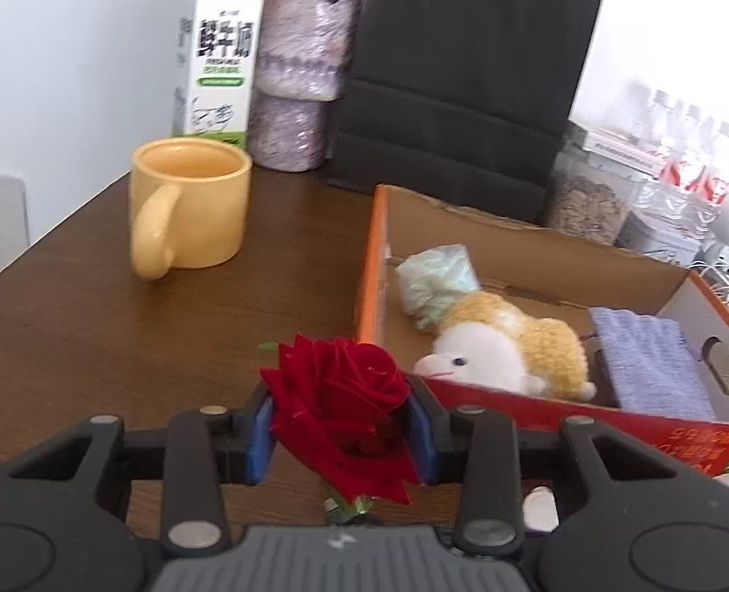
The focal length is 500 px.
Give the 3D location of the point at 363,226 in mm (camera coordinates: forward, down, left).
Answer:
(500, -69, 1)

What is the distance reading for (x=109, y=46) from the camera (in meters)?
0.601

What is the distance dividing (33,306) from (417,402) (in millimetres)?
294

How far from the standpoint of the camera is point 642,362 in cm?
31.2

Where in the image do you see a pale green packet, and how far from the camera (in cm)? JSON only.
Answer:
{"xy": [438, 280], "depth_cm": 34.5}

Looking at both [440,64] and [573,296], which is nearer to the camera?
[573,296]

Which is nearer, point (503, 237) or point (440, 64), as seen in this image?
point (503, 237)

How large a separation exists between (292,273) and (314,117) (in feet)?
0.805

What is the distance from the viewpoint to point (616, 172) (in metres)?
0.513

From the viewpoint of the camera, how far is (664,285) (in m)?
0.435

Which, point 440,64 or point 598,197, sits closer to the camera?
point 440,64

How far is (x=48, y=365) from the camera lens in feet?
0.840

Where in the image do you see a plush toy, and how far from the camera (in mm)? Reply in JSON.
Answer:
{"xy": [508, 354], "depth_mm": 269}

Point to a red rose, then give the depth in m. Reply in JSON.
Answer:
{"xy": [347, 414], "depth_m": 0.126}

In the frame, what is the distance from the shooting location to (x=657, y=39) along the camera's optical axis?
0.538 metres

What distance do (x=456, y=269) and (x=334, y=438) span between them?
0.771ft

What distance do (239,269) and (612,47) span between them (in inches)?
21.97

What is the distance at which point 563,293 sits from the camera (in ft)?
1.469

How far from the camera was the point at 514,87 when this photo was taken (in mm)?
500

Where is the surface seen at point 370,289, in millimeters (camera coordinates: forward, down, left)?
(270, -3, -3)
